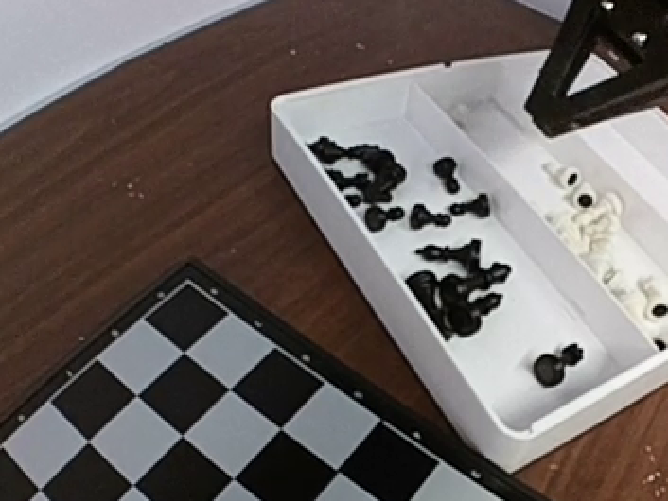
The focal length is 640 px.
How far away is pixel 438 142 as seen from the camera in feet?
1.408

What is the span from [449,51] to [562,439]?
380mm

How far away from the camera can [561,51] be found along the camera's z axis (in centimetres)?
27.9

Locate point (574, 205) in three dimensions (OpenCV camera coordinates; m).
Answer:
(0.158, -0.033, 0.401)

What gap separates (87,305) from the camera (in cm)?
34.0

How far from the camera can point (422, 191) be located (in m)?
0.404

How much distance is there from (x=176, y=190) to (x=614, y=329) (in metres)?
0.279

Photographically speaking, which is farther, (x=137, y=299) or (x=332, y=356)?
(x=137, y=299)

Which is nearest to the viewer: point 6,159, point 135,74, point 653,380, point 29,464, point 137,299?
point 29,464

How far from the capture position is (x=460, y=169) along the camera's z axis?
0.412 metres

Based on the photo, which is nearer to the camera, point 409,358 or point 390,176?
point 409,358

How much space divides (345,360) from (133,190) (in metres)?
0.190

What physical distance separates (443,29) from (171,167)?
0.304m

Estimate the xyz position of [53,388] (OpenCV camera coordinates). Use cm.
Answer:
(-13.7, 6.1, 28.5)

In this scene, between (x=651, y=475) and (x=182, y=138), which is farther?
(x=182, y=138)

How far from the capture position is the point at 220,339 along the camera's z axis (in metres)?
0.307

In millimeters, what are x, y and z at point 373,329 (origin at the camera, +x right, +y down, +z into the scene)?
(21, 42, 332)

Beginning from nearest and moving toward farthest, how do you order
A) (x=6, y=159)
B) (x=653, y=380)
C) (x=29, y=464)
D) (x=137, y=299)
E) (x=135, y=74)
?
(x=29, y=464) → (x=653, y=380) → (x=137, y=299) → (x=6, y=159) → (x=135, y=74)

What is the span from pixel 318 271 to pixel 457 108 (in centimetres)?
19.4

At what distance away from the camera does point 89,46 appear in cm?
51.5

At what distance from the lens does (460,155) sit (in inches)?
16.11

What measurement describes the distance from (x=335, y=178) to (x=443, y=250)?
0.286 ft

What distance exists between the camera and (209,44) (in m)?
0.542
